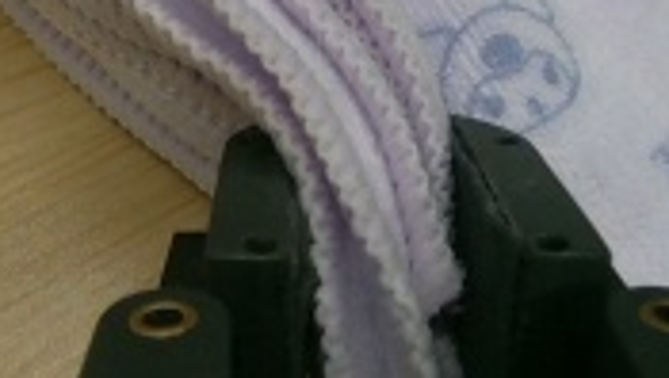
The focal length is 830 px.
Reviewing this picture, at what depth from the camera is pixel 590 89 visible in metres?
0.105

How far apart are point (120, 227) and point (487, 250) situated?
57mm

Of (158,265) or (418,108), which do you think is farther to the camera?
(158,265)

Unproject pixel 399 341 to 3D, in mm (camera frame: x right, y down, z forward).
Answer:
(6, 15, 83)

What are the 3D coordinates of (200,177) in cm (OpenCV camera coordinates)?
(-1.7, -0.2, 10.7)

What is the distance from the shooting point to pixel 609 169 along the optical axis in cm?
10.1

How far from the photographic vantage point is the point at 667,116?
4.25 inches

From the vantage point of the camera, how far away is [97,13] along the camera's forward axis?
0.092m

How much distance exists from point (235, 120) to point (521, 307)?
0.125 feet

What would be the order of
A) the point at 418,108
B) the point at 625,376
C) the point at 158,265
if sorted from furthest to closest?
the point at 158,265, the point at 418,108, the point at 625,376

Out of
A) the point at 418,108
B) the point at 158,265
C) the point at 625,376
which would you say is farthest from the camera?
the point at 158,265

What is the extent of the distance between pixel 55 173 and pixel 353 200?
5.5 centimetres

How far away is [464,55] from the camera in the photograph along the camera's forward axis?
0.100 m

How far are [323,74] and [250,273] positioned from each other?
0.026 meters

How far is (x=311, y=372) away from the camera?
0.085 meters

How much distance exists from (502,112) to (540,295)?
30mm

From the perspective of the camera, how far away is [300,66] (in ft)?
0.281

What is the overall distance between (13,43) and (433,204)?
0.076m

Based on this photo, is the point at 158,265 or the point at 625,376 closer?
the point at 625,376

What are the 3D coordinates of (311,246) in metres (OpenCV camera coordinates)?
(-0.002, 0.006, 0.084)

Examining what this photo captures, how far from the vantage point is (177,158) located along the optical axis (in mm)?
109

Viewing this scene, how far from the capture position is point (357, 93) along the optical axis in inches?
3.49
